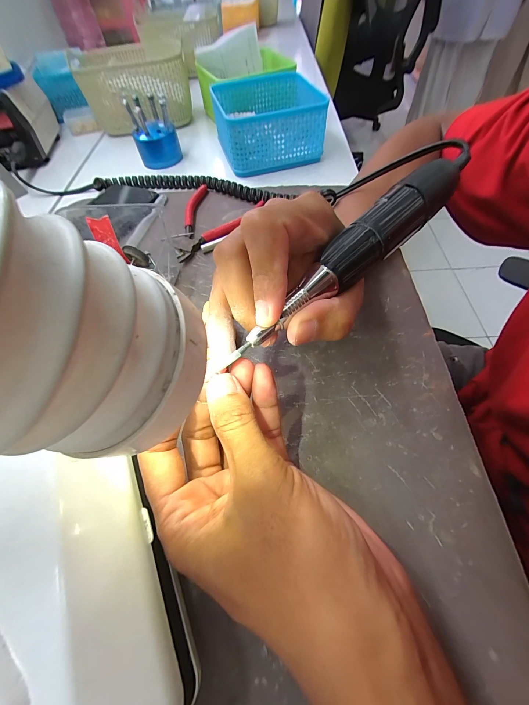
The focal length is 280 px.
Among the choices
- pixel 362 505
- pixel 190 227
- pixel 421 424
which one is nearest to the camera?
pixel 362 505

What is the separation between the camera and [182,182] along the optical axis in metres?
0.361

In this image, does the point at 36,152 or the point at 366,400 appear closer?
the point at 366,400

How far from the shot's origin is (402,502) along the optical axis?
160mm

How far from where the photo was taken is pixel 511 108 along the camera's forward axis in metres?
0.231

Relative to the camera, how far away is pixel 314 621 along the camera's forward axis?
82 mm

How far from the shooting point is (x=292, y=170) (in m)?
0.375

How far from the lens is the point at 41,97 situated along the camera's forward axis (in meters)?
0.434

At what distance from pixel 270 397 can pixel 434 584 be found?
125 mm

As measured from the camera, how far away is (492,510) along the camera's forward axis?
154 mm

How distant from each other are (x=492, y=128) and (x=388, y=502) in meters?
0.321

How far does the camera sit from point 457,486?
163 millimetres

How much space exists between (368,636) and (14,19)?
131.7 centimetres

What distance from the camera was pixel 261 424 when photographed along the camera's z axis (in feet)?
0.492

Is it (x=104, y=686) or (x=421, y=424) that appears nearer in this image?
(x=104, y=686)

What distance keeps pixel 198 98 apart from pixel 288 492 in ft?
2.593

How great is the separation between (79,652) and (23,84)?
2.065 feet

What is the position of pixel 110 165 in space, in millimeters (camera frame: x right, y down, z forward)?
(-282, -344, 508)

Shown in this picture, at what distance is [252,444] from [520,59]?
2.950m

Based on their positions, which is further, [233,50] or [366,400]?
[233,50]

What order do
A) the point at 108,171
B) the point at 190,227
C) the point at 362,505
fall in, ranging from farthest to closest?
the point at 108,171 > the point at 190,227 > the point at 362,505

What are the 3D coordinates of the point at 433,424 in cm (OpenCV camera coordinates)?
(11.2, 4.8, 18.3)

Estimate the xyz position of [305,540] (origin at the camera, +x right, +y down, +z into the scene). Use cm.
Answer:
(1.3, 6.1, 9.0)
